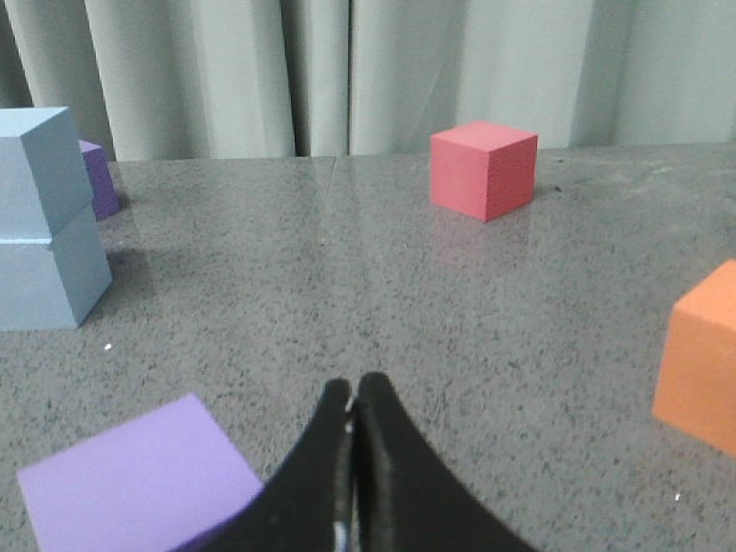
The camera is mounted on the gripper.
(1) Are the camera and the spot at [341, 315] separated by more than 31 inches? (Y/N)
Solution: N.
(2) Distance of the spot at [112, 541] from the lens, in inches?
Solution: Approx. 6.9 inches.
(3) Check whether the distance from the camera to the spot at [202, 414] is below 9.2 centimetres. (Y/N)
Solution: N.
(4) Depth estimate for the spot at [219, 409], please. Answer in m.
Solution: Approx. 0.310 metres.
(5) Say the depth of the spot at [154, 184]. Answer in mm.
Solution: Approx. 590 millimetres.
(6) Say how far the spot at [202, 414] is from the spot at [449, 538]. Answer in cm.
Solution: Approx. 16.8 centimetres.
